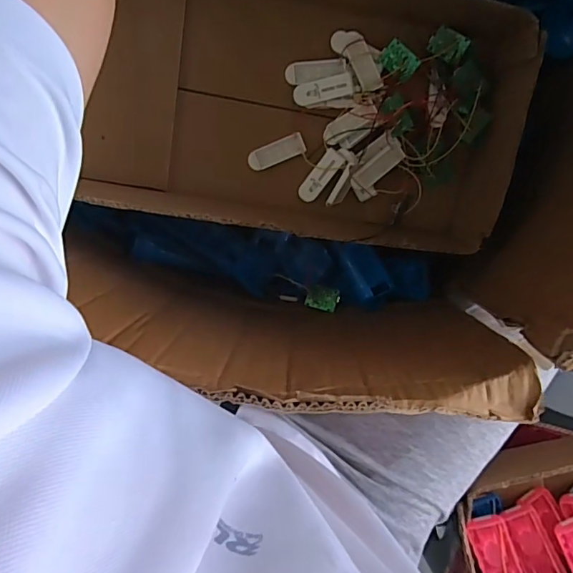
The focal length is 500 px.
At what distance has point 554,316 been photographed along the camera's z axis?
33.6 cm

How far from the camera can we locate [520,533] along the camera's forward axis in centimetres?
55.5

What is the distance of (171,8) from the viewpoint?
45.8 centimetres

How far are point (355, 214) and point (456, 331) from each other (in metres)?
0.164

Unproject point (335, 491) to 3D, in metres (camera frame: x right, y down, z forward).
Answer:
(0.036, 0.149, 0.368)

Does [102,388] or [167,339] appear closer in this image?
[102,388]

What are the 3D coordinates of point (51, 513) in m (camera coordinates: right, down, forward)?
(-0.050, 0.048, 0.108)

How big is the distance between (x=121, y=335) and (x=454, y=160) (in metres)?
0.378

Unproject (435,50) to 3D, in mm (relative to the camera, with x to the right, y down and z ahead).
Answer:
(145, -230, 483)

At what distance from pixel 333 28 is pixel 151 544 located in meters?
0.477

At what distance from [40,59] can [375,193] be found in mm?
381

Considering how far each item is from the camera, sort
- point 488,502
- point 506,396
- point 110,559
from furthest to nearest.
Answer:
point 488,502 → point 506,396 → point 110,559

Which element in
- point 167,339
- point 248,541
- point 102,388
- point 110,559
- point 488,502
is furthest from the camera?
point 488,502

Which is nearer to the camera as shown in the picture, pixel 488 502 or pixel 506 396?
pixel 506 396

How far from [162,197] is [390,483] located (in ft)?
1.147

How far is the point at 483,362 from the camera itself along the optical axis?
1.134 ft

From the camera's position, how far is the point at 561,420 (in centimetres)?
66.5

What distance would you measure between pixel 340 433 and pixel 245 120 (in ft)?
1.058

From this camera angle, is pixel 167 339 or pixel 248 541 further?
pixel 167 339

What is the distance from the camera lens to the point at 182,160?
1.629 feet

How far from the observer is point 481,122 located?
49.2cm

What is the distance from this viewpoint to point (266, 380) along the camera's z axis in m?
0.347

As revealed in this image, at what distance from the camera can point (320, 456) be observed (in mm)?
452
